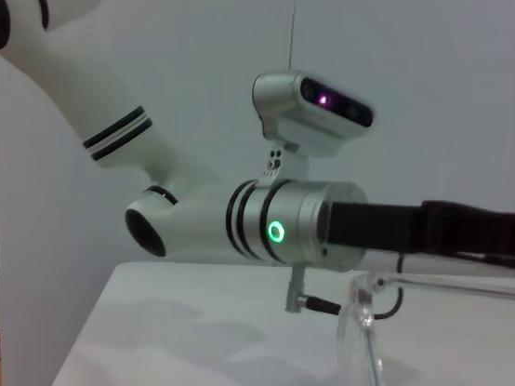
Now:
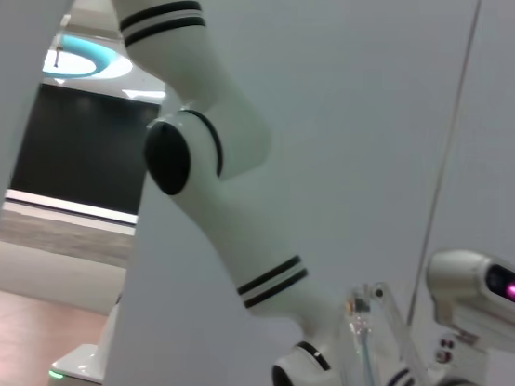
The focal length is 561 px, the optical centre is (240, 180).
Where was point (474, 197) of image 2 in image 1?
[324, 21]
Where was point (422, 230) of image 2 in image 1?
[281, 62]
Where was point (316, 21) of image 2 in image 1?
out of view
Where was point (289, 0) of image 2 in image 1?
out of view
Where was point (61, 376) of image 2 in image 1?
out of view
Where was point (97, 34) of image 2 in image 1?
out of view
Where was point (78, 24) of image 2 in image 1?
out of view
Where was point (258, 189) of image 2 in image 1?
[114, 45]
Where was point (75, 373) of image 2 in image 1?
out of view
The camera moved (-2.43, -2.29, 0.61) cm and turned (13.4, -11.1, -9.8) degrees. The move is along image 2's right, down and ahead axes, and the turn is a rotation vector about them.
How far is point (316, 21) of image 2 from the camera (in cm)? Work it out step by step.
Same point in image 1: out of view, so can't triangulate
Depth by eye ≈ 72.0 cm
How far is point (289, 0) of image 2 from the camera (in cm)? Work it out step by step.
Same point in image 1: out of view, so can't triangulate
Depth by eye ≈ 72.8 cm
